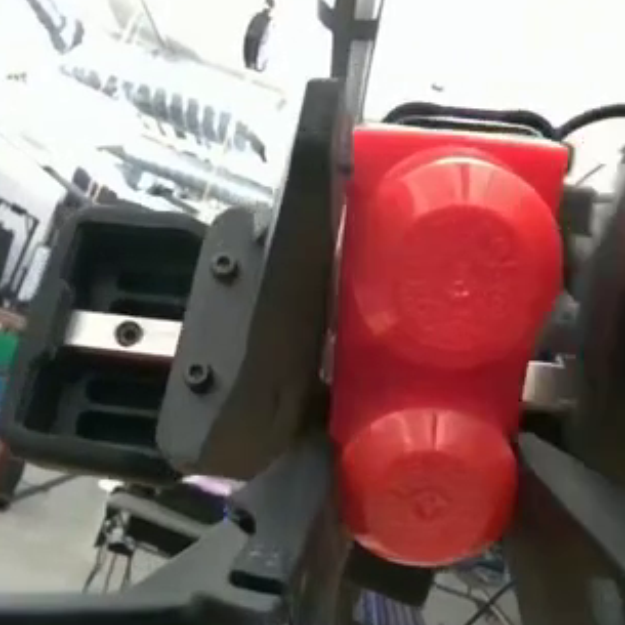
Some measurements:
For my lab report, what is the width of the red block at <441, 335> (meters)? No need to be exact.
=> about 0.03 meters
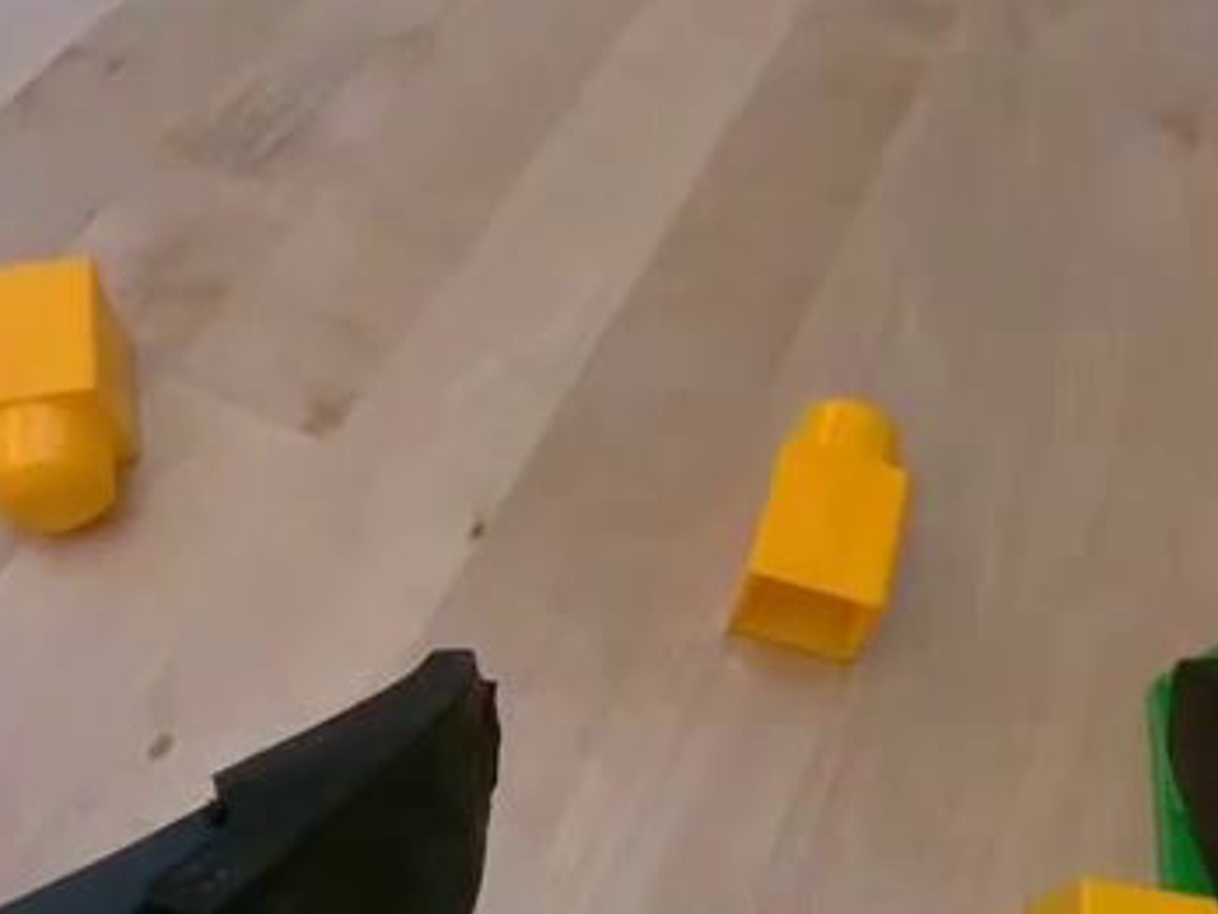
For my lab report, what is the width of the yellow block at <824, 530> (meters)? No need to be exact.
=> about 0.03 meters
